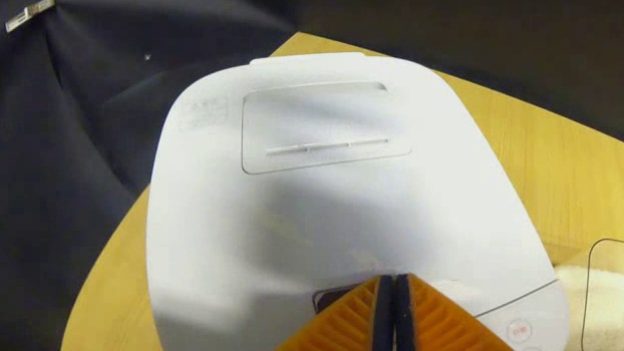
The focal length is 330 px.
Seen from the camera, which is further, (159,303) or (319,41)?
(319,41)

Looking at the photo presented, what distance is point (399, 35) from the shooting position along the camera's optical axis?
0.468 m

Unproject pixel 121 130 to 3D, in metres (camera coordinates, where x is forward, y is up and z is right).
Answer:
(0.641, 0.101, -0.445)

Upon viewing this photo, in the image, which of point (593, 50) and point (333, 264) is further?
point (593, 50)

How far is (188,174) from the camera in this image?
210 millimetres

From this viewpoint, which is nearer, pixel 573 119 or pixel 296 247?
pixel 296 247

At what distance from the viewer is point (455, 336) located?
0.090 m

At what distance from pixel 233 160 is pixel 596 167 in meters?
0.596

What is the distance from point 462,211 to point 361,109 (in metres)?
0.114

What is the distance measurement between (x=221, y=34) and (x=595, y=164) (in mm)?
784

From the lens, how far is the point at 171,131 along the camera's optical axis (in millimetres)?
237

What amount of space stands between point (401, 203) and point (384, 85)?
124 millimetres

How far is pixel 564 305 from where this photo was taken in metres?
0.131

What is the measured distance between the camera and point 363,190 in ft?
0.637

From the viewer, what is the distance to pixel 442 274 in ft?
0.508

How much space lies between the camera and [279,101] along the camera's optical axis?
24.9cm

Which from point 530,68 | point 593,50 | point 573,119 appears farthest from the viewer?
point 573,119

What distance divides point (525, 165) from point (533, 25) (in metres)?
0.254

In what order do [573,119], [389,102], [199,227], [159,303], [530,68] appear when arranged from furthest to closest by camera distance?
[573,119]
[530,68]
[389,102]
[199,227]
[159,303]

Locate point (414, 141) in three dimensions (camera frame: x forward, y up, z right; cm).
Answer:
(21.3, 2.6, 7.1)

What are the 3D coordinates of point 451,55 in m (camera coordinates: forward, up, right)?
(0.461, 0.228, 0.224)

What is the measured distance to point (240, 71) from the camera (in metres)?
0.278

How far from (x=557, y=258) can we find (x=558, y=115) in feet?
1.139
